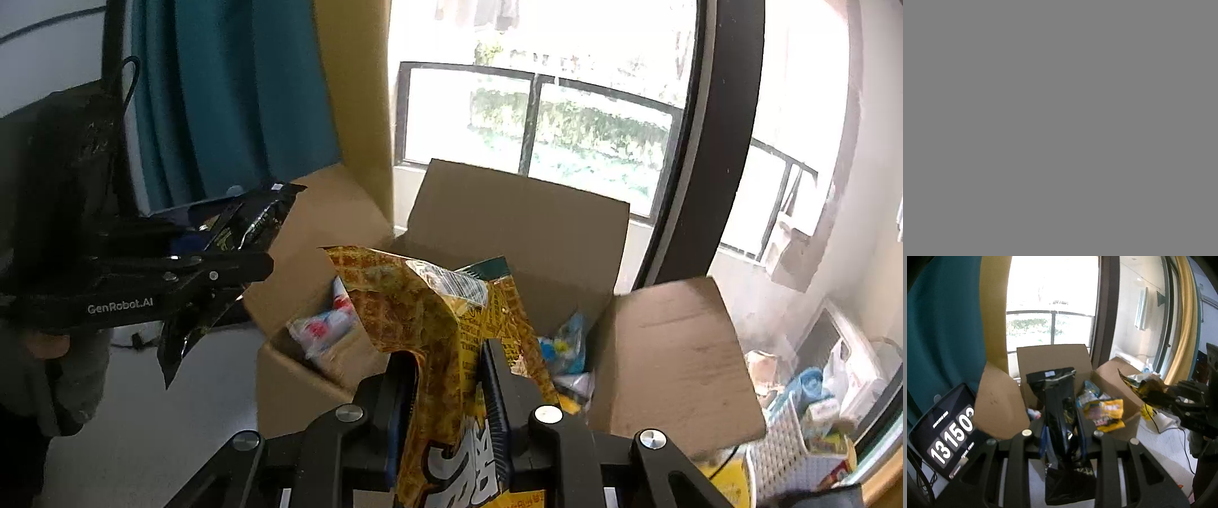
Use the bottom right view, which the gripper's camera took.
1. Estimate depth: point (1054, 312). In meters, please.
1.599 m, roughly.
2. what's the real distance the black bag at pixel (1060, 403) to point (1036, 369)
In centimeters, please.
I'd say 27.8 cm.
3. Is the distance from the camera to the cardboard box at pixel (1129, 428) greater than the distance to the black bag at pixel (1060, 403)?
yes
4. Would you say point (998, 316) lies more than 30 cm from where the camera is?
no
